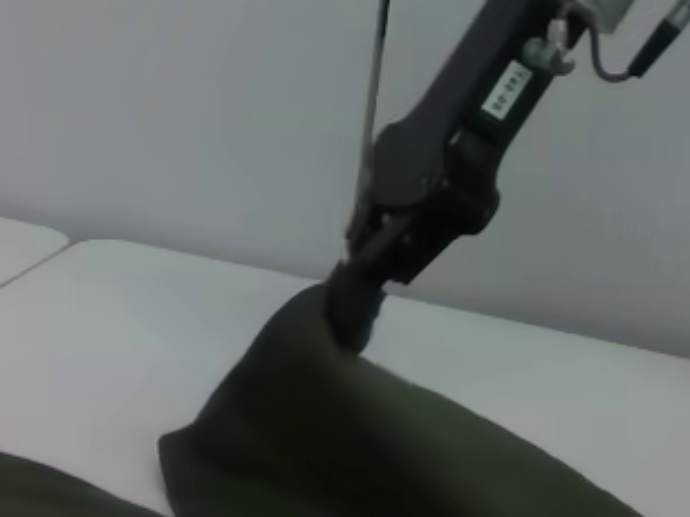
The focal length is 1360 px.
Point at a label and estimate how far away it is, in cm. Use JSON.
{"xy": [516, 79], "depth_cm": 52.4}
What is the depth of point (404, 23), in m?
0.836
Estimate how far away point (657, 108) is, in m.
0.802
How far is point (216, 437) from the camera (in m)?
0.591
